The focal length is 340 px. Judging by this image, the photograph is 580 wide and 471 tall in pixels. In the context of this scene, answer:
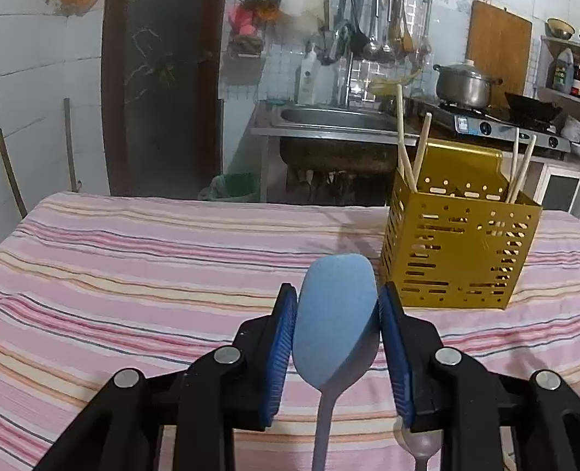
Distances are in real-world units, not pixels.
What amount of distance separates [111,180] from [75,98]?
0.49 m

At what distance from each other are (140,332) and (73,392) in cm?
9.0

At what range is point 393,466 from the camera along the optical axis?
0.19m

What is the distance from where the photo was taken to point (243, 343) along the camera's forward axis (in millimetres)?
87

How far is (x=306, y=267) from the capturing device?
1.267 feet

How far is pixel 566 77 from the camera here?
1.24 metres

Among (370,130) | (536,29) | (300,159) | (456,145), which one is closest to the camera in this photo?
(456,145)

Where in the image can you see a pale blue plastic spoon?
(334,338)

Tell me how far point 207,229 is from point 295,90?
1204 mm

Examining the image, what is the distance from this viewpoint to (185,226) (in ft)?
1.46

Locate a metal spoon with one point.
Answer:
[421,458]

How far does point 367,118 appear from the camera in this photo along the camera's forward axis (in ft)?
4.21

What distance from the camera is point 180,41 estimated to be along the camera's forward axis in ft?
4.38

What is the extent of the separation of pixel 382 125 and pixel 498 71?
909mm

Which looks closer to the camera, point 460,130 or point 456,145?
point 456,145

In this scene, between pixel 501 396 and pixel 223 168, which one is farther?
pixel 223 168

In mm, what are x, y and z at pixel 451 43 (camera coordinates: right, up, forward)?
(784, 963, 1344)

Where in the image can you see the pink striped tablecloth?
(130, 289)

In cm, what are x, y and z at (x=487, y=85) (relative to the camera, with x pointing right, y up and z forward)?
(78.4, 60.5, 109.1)

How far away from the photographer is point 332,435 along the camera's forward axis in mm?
212
